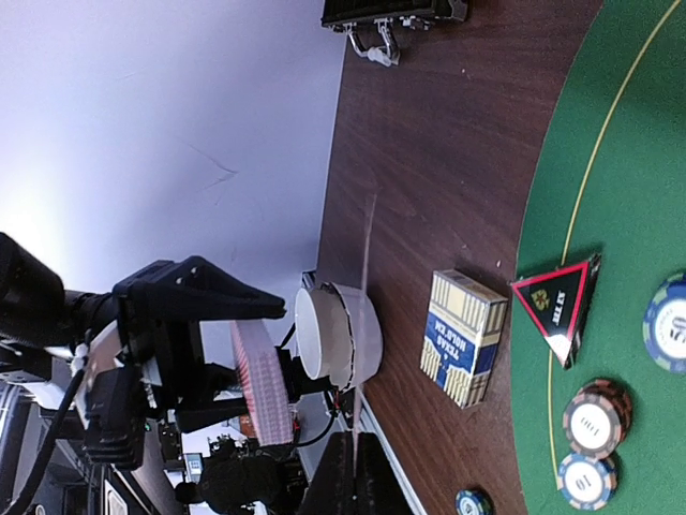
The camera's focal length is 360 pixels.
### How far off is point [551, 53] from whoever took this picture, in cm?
17.5 cm

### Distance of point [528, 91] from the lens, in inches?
7.8 in

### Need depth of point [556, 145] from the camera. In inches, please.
7.2 in

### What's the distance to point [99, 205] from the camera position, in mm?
508 mm

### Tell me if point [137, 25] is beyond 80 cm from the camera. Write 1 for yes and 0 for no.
0

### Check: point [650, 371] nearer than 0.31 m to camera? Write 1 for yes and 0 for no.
1

